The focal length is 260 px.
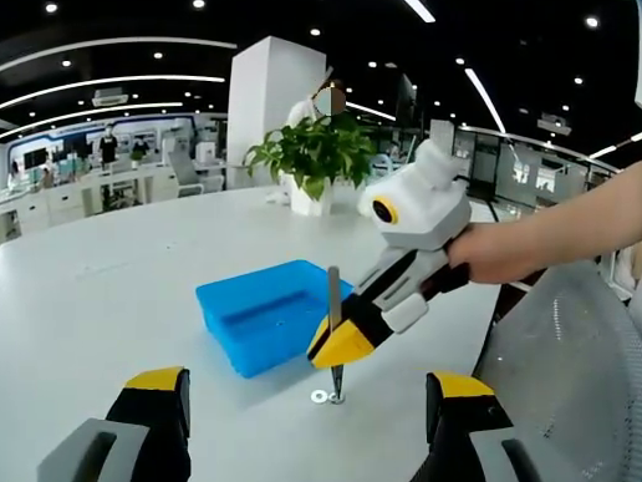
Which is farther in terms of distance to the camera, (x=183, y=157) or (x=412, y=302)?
(x=183, y=157)

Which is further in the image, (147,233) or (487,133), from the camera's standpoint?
(487,133)

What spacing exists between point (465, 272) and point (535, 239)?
0.235 feet

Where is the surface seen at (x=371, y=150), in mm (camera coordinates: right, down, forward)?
(158, -281, 770)

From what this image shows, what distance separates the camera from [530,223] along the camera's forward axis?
0.567ft

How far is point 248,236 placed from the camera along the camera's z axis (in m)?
0.629

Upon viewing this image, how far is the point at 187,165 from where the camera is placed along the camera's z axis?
240.9 centimetres

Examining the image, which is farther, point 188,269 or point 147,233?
point 147,233

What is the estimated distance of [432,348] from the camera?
289mm

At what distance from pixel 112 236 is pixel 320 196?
0.619 m

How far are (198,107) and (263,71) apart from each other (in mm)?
2745

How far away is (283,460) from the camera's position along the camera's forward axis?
15.2cm

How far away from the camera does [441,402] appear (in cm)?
7.8

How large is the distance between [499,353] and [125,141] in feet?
19.674

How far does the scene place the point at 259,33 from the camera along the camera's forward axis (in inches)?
101.06

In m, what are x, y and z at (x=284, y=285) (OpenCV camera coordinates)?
(-0.052, 0.063, 0.365)

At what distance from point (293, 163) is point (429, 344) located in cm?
60.0

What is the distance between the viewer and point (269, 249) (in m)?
0.553

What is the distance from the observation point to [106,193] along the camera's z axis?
3.125 m

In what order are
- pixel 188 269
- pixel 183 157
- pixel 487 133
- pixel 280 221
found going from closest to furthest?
pixel 188 269 → pixel 280 221 → pixel 183 157 → pixel 487 133

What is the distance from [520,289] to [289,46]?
344.7 centimetres

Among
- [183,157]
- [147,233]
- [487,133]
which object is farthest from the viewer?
[487,133]

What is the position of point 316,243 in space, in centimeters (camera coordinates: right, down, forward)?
(-1.0, 0.6, 60.8)
